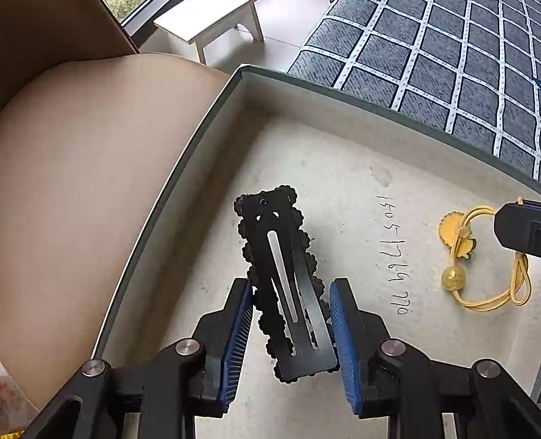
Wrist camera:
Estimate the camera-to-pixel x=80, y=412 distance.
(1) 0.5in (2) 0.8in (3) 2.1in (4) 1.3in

3

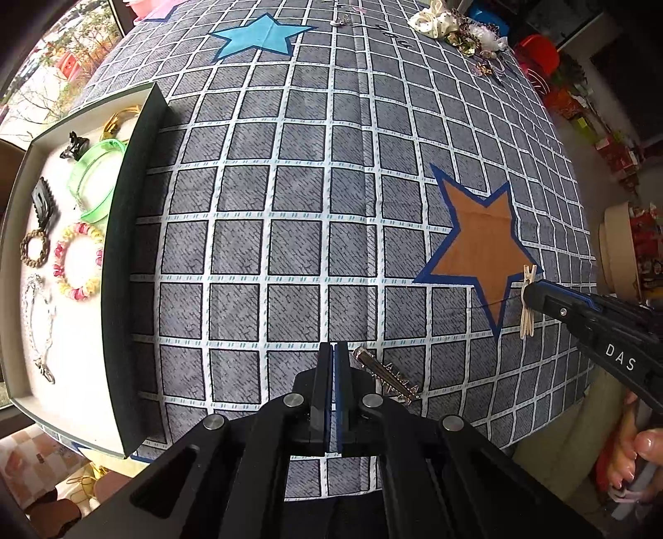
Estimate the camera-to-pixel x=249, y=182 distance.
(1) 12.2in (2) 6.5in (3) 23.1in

2

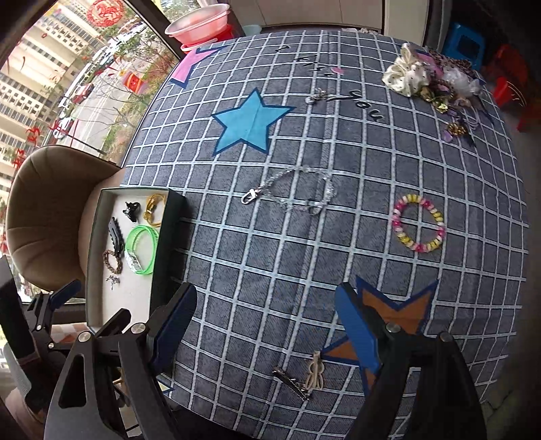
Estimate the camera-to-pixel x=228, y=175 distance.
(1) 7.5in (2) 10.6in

2

